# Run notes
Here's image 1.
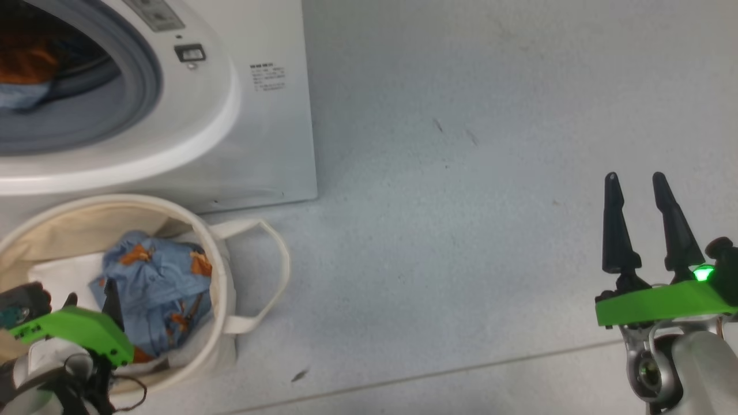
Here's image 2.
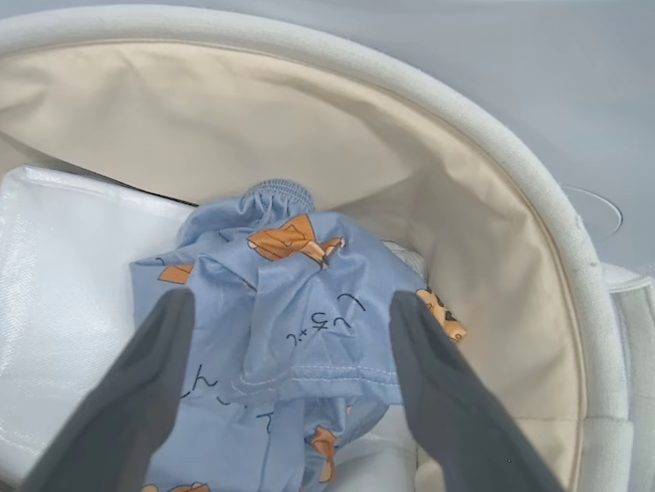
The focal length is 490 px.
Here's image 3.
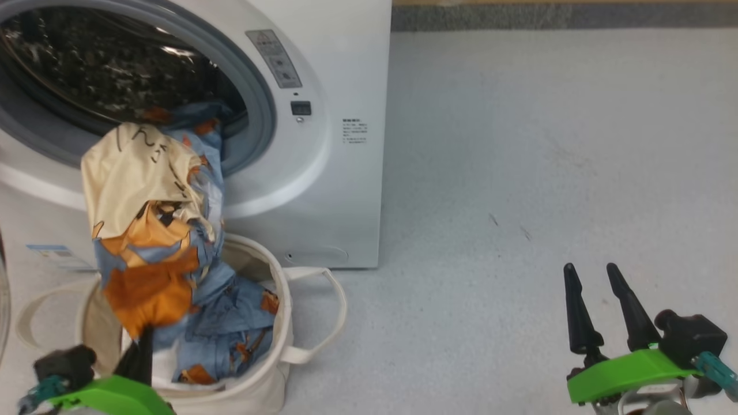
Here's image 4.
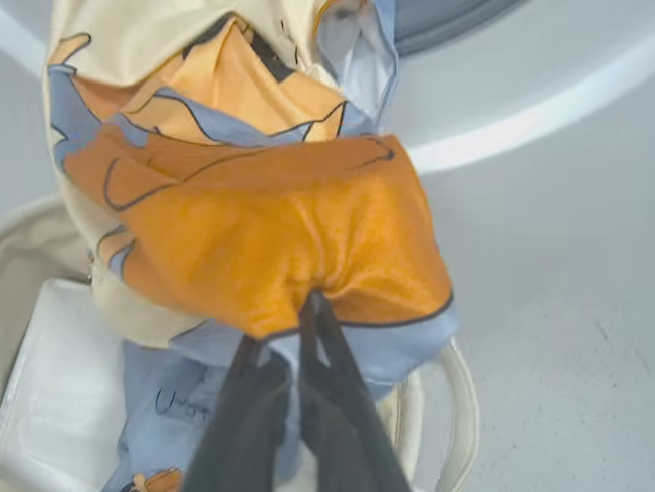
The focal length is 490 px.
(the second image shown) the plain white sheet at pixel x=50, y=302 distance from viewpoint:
265 millimeters.
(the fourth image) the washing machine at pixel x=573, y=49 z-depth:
288 millimeters.
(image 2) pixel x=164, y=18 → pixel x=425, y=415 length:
203 millimeters.
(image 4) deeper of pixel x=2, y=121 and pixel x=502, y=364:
Pixel x=502, y=364.
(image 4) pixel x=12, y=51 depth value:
303 millimeters.
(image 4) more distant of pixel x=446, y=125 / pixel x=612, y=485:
Pixel x=612, y=485.
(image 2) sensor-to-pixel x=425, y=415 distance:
87 millimeters.
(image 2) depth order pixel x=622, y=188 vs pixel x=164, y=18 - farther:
Pixel x=622, y=188.
